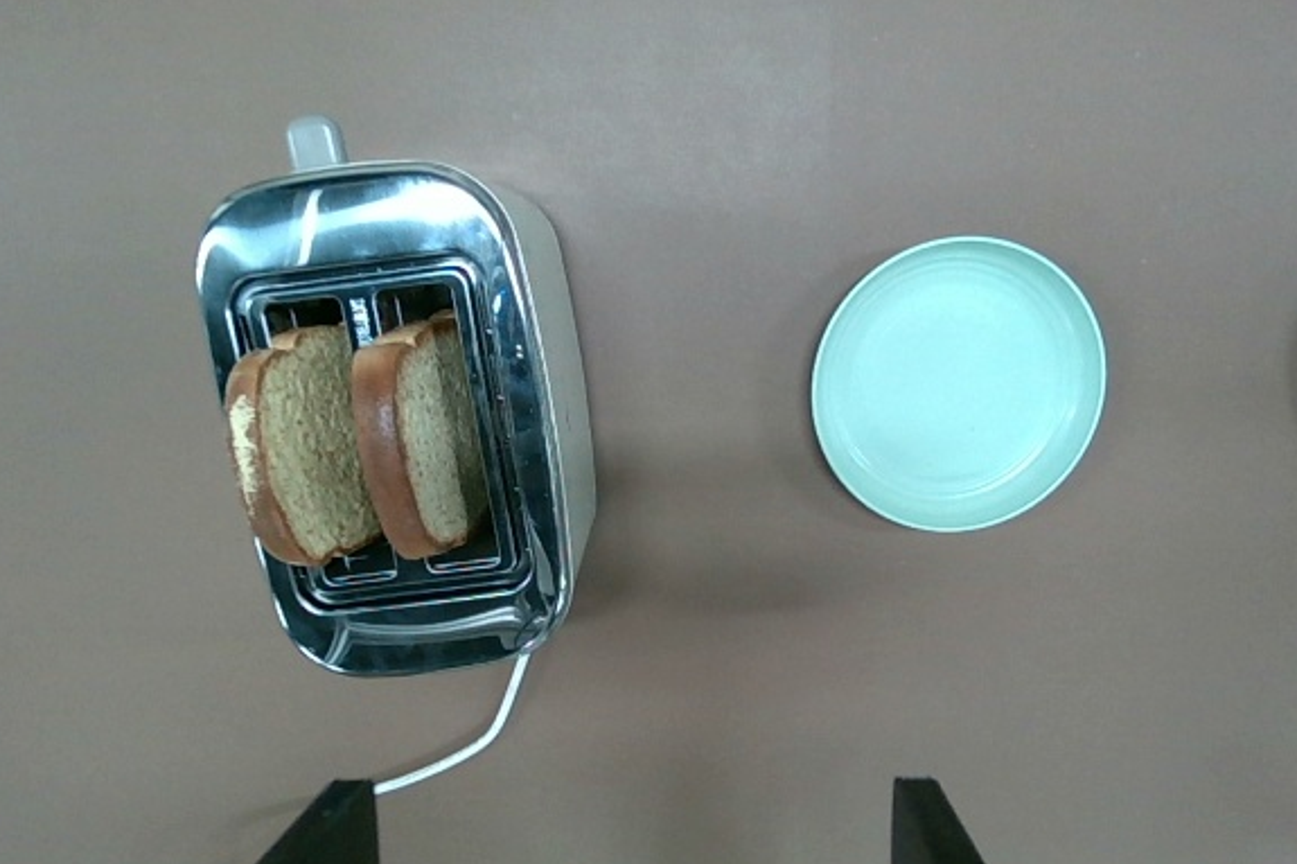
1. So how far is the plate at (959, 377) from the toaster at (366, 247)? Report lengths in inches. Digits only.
15.3
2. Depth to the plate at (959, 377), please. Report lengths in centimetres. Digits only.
59.8
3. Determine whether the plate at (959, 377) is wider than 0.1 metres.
yes
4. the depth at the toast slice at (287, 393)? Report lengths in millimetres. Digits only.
386
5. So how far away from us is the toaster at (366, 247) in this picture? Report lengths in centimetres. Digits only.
39.4
